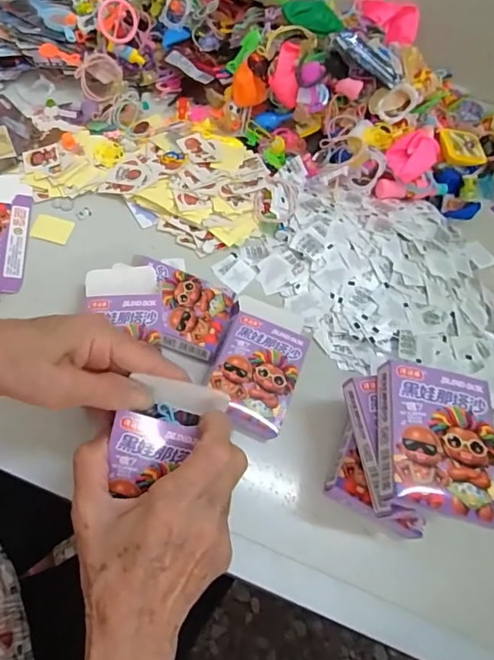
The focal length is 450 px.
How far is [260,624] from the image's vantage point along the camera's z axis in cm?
89.8

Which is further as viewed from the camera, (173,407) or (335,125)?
(335,125)

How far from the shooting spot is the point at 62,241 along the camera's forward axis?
1.362 feet

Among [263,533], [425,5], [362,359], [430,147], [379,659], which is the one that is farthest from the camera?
[379,659]

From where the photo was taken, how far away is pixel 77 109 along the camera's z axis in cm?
48.7

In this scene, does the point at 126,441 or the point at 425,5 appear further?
the point at 425,5

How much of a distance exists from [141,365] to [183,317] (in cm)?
12.6

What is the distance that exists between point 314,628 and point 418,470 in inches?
30.06

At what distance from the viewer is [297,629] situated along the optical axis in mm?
914

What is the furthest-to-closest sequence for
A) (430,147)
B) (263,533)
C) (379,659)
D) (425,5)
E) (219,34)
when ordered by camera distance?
(379,659) → (425,5) → (219,34) → (430,147) → (263,533)

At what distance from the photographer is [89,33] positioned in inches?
19.98

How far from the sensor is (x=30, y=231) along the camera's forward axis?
41.2cm

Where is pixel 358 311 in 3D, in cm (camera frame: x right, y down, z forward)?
(9.2, -2.1, 43.9)

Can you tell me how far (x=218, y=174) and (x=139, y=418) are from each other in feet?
0.974

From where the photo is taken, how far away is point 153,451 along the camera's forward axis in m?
0.279

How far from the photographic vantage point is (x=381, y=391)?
347 mm

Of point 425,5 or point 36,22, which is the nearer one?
point 36,22

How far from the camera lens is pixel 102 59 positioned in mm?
493

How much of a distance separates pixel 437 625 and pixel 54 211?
46.5 centimetres

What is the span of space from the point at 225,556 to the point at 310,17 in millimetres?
532

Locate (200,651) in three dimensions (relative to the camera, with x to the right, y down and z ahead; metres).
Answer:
(-0.100, 0.565, 0.863)

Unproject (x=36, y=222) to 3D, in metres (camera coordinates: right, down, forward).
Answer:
(-0.219, -0.113, 0.418)

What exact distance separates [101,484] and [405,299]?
313 mm
